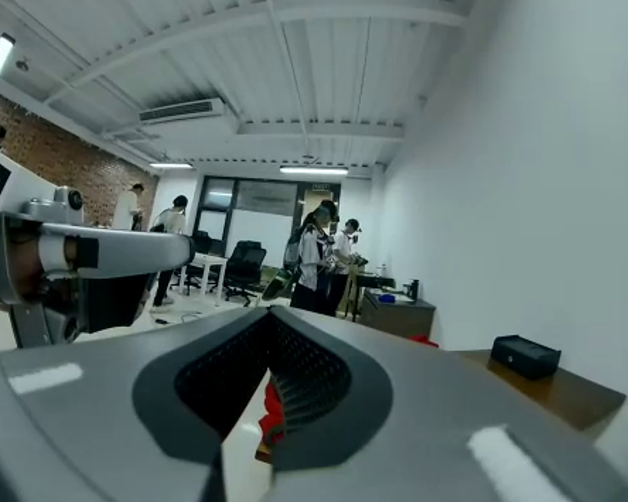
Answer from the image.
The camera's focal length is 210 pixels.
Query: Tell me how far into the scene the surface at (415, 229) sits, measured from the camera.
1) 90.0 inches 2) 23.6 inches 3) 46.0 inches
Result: 1
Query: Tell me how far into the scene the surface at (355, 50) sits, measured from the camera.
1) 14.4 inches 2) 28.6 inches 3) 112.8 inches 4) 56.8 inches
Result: 4
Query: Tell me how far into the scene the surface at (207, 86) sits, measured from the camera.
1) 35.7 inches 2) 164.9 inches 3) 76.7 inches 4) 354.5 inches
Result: 3
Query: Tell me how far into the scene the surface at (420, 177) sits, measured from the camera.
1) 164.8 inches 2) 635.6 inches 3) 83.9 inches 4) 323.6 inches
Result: 3
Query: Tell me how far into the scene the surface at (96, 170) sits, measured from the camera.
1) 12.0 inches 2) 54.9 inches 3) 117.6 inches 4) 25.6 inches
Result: 3
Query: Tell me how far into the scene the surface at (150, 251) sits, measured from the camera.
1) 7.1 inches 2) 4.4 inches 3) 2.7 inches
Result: 2
